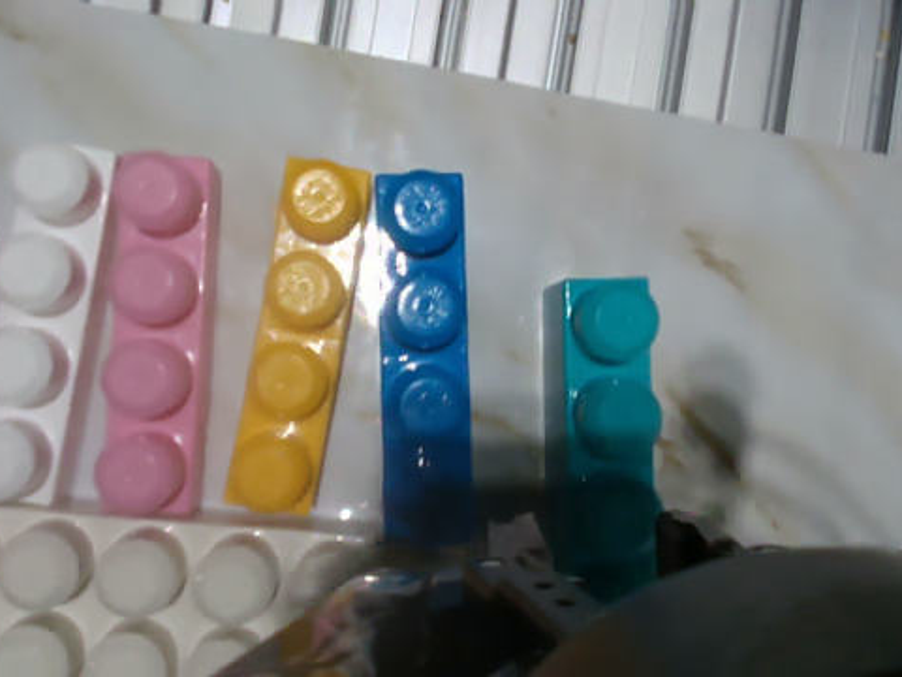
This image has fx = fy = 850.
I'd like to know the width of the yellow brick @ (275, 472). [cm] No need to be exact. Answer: About 3 centimetres
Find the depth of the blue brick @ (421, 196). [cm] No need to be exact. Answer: About 28 centimetres
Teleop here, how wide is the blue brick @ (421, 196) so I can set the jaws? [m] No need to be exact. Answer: About 0.03 metres
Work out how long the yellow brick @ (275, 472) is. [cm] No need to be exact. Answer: About 12 centimetres
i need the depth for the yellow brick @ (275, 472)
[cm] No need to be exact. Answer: About 29 centimetres
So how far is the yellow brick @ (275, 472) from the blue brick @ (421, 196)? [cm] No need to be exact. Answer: About 11 centimetres
